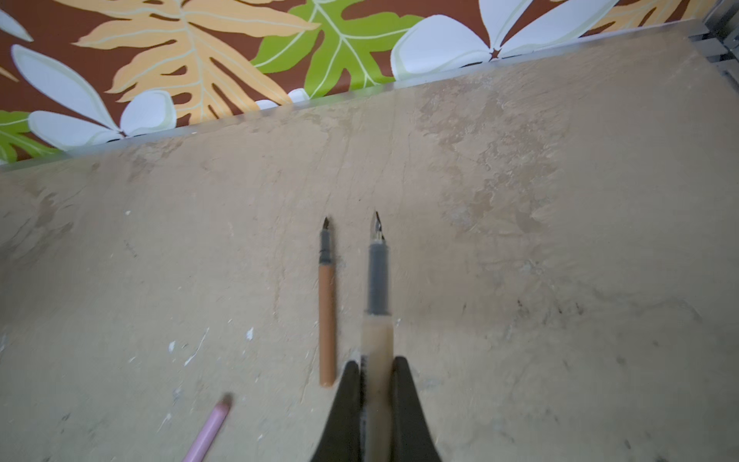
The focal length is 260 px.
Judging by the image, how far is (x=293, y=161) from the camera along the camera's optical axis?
0.27m

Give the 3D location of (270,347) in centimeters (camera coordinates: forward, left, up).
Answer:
(20.2, 7.6, -8.6)

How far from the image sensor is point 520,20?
26.5cm

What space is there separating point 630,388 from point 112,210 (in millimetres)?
479

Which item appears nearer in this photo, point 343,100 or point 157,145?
point 343,100

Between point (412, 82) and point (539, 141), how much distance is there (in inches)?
5.66

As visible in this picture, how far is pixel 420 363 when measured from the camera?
7.04 inches

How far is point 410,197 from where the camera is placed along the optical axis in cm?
23.0

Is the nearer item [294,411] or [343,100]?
[294,411]

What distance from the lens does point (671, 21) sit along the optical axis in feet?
0.88

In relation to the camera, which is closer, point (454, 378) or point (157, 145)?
point (454, 378)

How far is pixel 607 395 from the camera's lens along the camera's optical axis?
0.506ft

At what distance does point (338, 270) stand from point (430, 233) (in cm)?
8.1

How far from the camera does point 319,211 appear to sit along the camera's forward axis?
0.792 ft

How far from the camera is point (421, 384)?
0.17m

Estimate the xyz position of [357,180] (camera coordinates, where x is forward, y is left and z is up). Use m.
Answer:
(0.247, 0.010, 0.043)

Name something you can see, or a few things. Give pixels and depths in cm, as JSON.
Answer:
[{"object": "brown pen", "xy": [328, 320], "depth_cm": 19.4}, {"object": "beige pen", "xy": [378, 331], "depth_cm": 9.1}]

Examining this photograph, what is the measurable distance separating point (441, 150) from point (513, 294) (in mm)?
131
